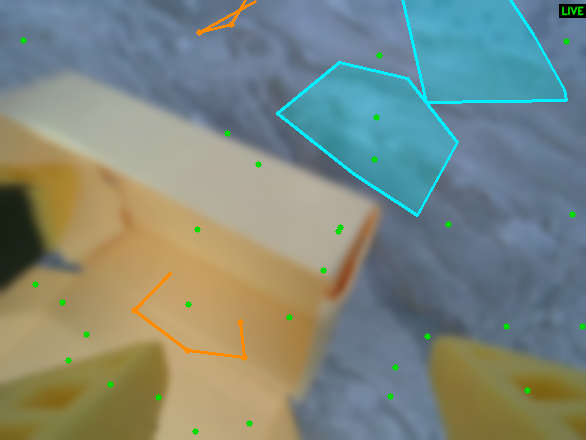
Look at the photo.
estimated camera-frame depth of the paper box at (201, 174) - 0.121 m
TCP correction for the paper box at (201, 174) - Left by 0.032 m, then up by 0.034 m
